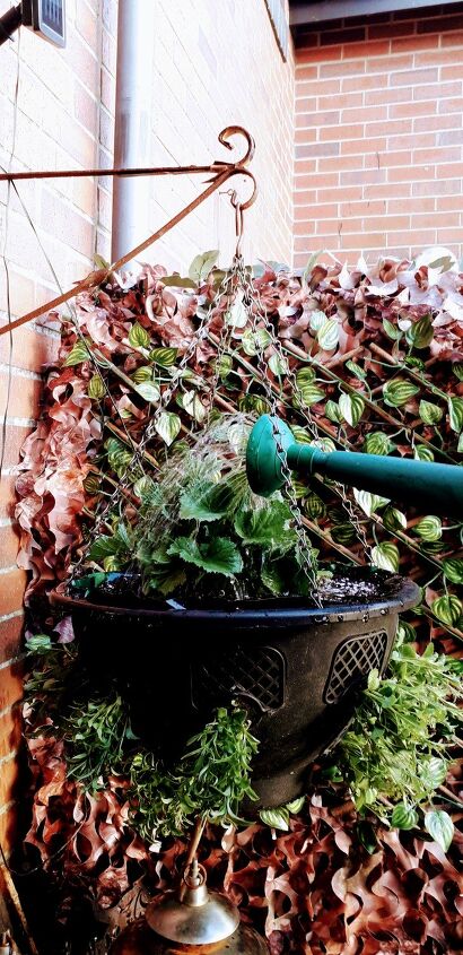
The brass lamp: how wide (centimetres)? 15.2
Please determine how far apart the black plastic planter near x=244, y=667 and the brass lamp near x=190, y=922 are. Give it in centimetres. 41.5
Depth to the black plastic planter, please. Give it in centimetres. 89.8
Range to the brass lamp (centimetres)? 110.4
